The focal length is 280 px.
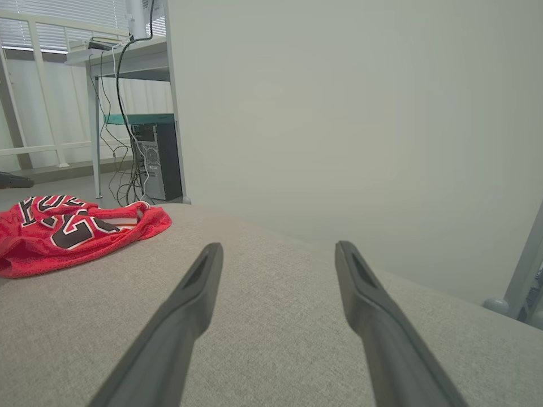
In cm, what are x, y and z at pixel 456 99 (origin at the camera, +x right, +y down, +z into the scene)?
(31.0, -17.5, 45.9)

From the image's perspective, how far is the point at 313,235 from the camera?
2.322 ft

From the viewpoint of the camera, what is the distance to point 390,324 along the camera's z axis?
0.07 metres

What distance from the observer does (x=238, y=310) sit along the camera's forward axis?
0.25 metres

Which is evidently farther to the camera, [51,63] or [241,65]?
[51,63]

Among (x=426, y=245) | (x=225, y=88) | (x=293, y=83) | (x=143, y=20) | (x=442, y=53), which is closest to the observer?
(x=442, y=53)

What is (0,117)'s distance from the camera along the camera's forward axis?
1706 millimetres

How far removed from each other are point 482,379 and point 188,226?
0.40 meters

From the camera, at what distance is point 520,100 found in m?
0.41

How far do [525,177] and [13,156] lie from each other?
251.9 centimetres

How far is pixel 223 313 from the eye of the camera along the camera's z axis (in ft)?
0.81

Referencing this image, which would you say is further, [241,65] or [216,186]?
[216,186]

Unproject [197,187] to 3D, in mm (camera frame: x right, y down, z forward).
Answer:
(-255, -53, 971)

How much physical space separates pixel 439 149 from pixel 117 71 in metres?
1.15

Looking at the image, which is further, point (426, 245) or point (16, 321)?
point (426, 245)

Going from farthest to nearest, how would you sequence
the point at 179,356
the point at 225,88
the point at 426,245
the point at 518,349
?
1. the point at 225,88
2. the point at 426,245
3. the point at 518,349
4. the point at 179,356

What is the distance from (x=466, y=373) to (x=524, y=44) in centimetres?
46.7

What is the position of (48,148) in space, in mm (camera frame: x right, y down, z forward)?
(-1505, -372, 1861)

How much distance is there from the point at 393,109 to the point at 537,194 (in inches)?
10.52

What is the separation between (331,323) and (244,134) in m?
0.62

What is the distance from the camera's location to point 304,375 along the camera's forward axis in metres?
0.19

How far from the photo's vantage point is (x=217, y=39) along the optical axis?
2.454 feet

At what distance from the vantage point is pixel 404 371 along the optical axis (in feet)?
0.19
